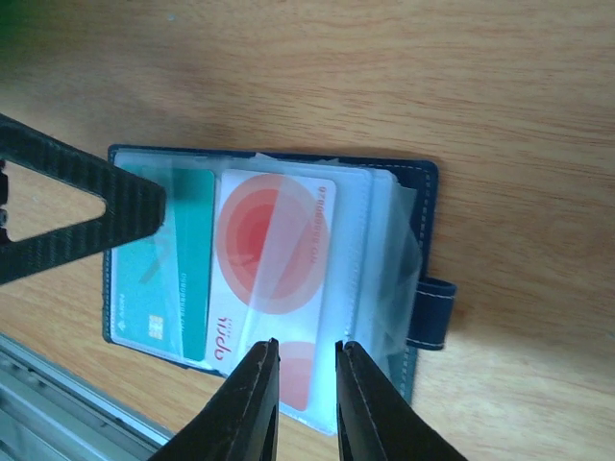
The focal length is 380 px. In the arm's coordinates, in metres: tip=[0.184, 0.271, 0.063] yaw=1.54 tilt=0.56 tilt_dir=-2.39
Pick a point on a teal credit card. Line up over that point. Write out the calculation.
Teal credit card: pixel (159, 271)
Where the gripper would land: (353, 319)
Error right in the picture ≈ -0.095 m
Error up in the picture ≈ 0.008 m
Picture right, in the arm's axes = (cos(yaw), sin(yaw)) = (cos(1.54), sin(1.54)) = (0.031, 1.000)
Picture up, in the arm's axes = (-sin(yaw), cos(yaw)) = (-1.000, 0.031)
Move = error right · picture right + error up · picture up = -0.095 · (0.031, 1.000) + 0.008 · (-1.000, 0.031) = (-0.011, -0.095) m
New position = tip + move = (0.184, 0.271) + (-0.011, -0.095) = (0.173, 0.176) m
Distance to move = √((-0.011)² + (-0.095)²) = 0.096 m
Already lined up (within 0.02 m)? 0.096 ≥ 0.02, so no
